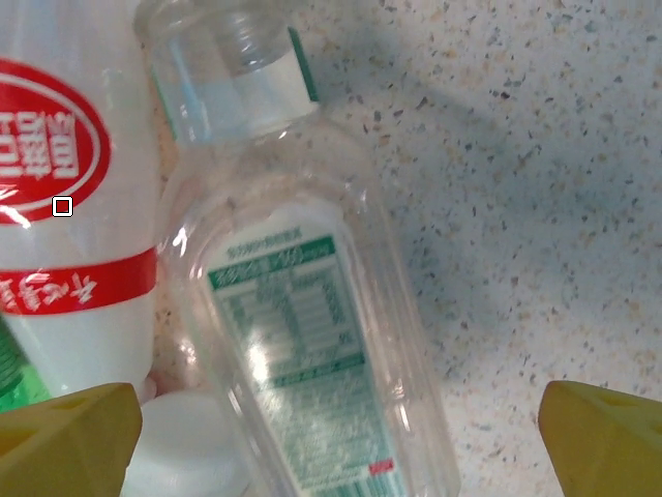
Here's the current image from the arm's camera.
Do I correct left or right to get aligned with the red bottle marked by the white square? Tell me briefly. The answer is left.
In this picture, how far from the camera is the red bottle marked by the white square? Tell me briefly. 98 mm or so.
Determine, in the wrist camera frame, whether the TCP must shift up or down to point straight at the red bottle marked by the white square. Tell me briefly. Head up to aim at the red bottle marked by the white square.
